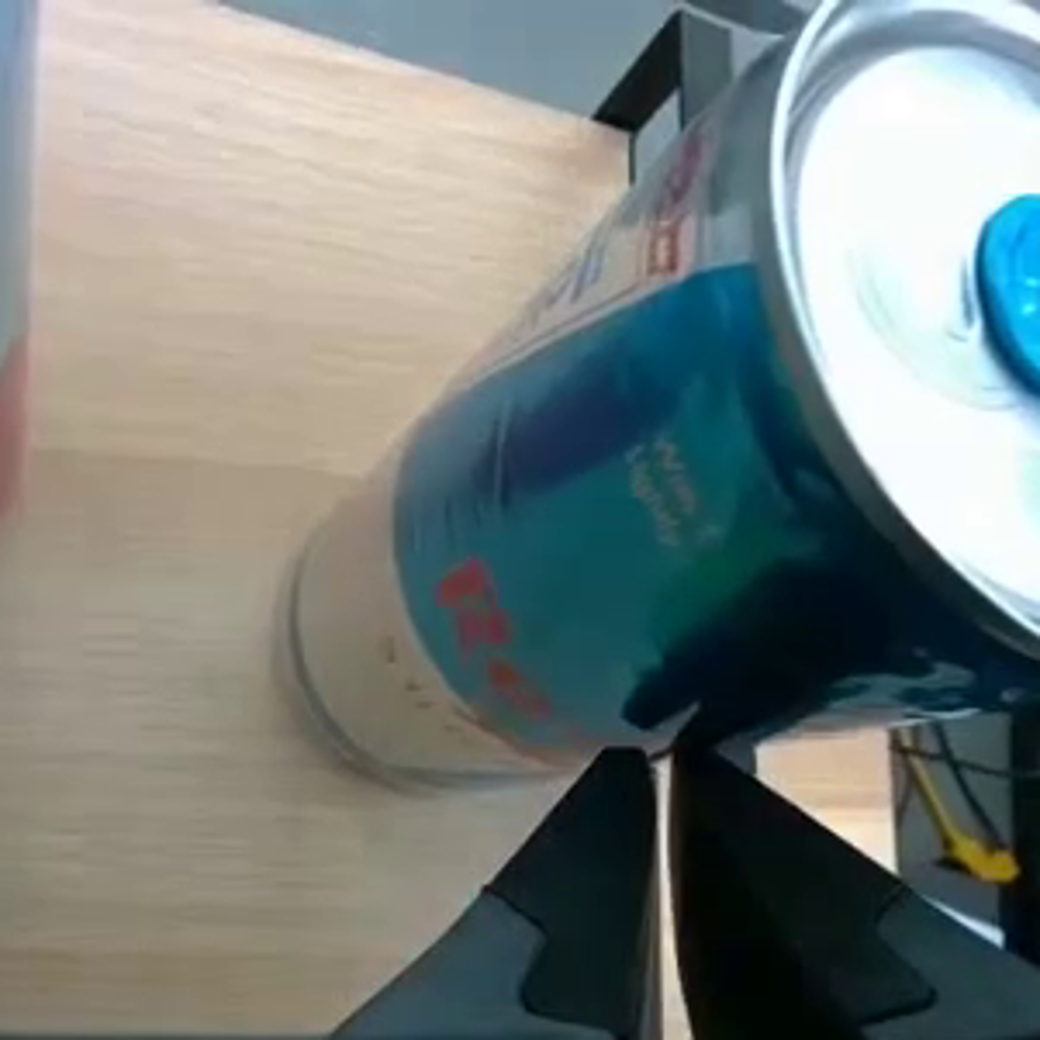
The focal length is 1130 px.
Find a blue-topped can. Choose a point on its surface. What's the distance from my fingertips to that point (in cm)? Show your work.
Where the fingertips would meet: pixel (684, 805), depth: about 10.9 cm
Blue-topped can: pixel (868, 468), depth: about 7.2 cm
Forward = object depth - fingertip depth = 7.2 - 10.9 = -3.7 cm
Right of the fingertips: about 0.8 cm
Down from the fingertips: about -2.8 cm
Distance = sqrt(forward^2 + right^2 + down^2) = sqrt((-3.7)^2 + 0.8^2 + (-2.8)^2) = 4.7 cm
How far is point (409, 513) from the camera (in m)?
0.127
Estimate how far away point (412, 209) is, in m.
0.208
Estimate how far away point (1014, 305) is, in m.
0.084
